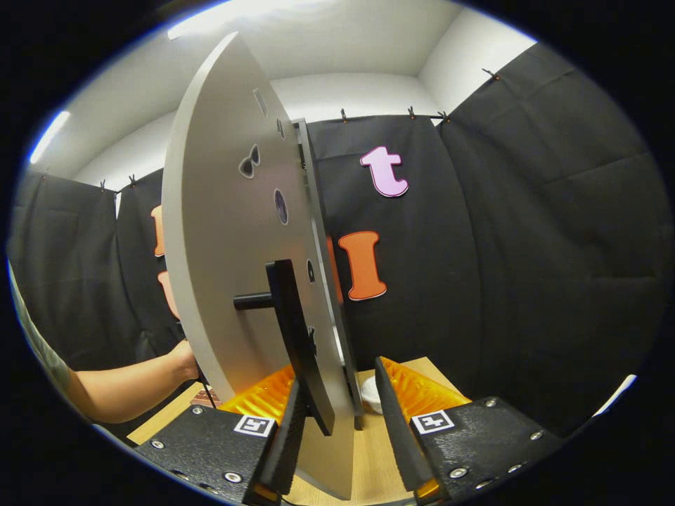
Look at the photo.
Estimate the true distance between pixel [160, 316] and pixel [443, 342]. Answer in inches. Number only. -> 44.2
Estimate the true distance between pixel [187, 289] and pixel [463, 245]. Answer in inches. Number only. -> 32.4
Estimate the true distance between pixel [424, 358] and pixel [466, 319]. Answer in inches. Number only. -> 9.0
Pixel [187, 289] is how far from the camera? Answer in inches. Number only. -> 3.6
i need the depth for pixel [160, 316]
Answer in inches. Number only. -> 27.2
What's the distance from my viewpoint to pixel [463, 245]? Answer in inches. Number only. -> 28.4
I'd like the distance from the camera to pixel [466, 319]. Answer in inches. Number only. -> 27.9
